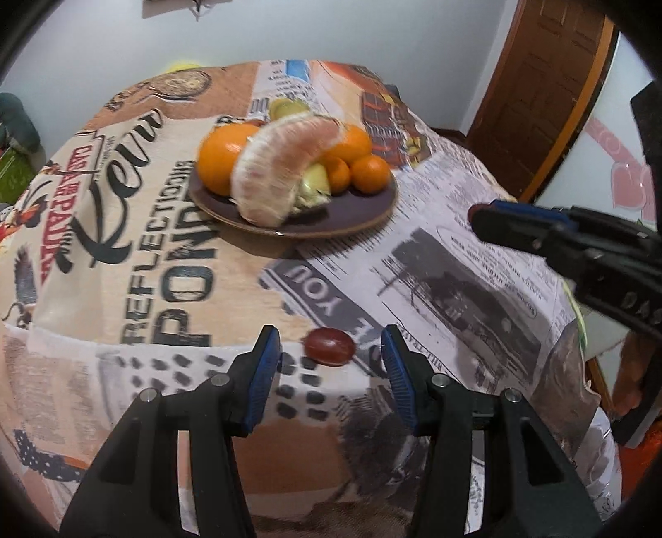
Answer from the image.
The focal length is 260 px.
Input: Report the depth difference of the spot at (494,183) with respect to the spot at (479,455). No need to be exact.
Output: 214 mm.
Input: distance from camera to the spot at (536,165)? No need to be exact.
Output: 1288 mm.
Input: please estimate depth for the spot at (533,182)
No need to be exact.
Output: 900 mm.
